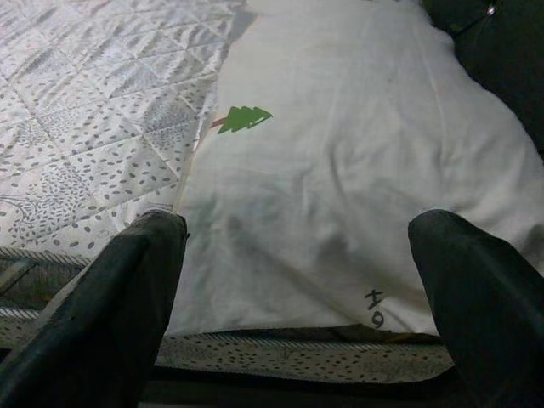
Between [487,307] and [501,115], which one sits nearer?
[487,307]

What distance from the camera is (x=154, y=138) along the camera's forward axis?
46.4 centimetres

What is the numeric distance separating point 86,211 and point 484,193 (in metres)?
0.38

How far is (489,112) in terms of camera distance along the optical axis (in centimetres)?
29.8

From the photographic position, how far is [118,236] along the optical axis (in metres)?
0.07

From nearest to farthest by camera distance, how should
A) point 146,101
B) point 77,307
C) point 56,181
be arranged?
point 77,307
point 56,181
point 146,101

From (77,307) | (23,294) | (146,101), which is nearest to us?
(77,307)

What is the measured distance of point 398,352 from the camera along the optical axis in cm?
38.6

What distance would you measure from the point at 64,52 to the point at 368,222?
1.967ft

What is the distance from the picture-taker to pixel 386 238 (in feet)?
0.87

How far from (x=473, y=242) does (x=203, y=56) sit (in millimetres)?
643

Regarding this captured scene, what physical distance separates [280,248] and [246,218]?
0.04 m

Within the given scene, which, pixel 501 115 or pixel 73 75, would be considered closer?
pixel 501 115

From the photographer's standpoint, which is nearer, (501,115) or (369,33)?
(501,115)

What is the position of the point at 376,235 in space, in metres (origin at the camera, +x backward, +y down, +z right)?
(-0.265, 0.027, 0.079)

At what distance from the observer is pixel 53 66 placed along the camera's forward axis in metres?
0.55

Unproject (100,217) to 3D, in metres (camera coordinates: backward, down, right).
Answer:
(-0.370, 0.018, -0.184)

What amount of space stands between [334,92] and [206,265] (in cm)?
18.6

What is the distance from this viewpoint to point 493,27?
44.3 cm

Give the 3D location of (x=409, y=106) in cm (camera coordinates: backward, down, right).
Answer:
(-28.8, -7.8, 11.3)

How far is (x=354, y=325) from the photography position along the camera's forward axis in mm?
336

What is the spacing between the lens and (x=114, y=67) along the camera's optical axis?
57.3cm

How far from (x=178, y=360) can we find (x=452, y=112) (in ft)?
1.36
